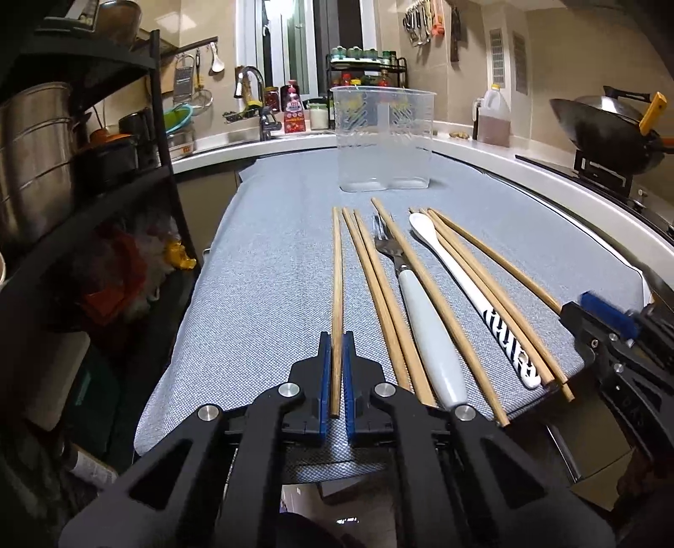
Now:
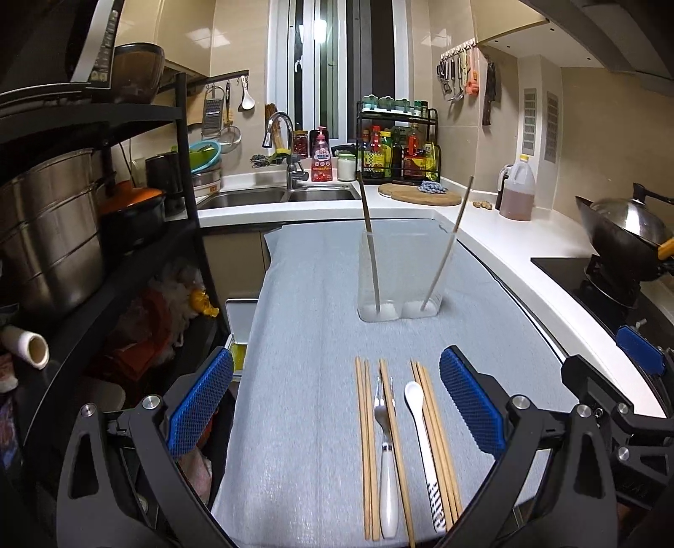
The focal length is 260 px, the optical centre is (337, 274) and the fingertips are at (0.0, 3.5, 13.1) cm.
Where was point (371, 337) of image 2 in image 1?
[358, 200]
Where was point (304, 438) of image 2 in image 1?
[279, 277]
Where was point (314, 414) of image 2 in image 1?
[294, 252]
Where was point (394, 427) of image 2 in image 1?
[408, 248]
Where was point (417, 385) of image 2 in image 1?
[423, 217]
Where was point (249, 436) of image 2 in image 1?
[203, 288]
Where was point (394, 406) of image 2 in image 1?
[400, 235]
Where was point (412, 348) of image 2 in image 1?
[406, 204]
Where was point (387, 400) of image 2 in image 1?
[390, 228]
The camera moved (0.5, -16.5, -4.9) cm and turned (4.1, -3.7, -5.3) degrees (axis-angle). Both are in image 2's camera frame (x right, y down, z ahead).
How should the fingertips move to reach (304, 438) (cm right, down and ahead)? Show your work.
Match in image 1: (279, 277)
Lens distortion: too large to triangulate
Depth by eye ≈ 23.7 cm
Right of the camera ≈ -3.6 cm
Down from the camera ≈ 17.6 cm
From the fingertips = (right, down, depth) - fingertips = (-3.6, 17.6, 23.7) - (0.0, 3.5, 13.1) = (-3.6, 14.1, 10.6) cm
If I closed now, would that point be between the fingertips? no
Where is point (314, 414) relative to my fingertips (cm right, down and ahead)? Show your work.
Match in image 1: (294, 252)
Lens distortion: too large to triangulate
Depth by eye ≈ 26.5 cm
Right of the camera ≈ -2.6 cm
Down from the camera ≈ 16.0 cm
From the fingertips = (right, down, depth) - fingertips = (-2.6, 16.0, 26.5) - (0.0, 3.5, 13.1) = (-2.6, 12.5, 13.4) cm
If I closed now, would that point be between the fingertips? no
